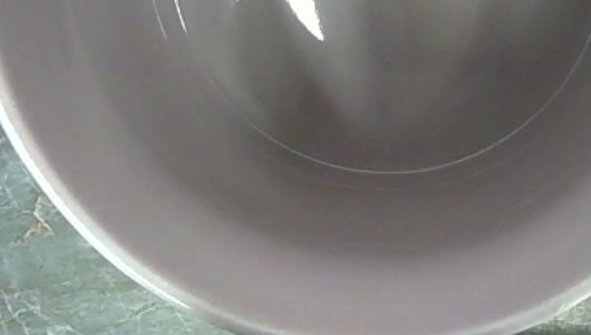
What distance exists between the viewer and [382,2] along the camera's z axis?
156 mm

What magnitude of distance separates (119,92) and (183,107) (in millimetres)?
15

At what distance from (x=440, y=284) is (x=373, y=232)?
0.018 meters

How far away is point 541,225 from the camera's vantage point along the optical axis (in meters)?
0.101

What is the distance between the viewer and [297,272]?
10.4 centimetres

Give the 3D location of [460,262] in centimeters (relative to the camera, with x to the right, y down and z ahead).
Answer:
(2.4, 1.4, 10.1)

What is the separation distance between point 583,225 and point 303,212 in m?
0.045

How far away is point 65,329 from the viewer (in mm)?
223

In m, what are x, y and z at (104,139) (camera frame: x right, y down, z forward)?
(-0.026, -0.004, 0.106)

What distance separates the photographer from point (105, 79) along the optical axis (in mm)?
112

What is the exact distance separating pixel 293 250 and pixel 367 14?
68mm

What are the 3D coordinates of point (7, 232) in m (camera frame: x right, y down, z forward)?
(-0.082, 0.019, 0.219)

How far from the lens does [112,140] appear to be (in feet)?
0.351

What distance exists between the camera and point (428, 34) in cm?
15.5

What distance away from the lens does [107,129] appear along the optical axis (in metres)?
0.108

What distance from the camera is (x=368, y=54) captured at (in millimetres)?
157
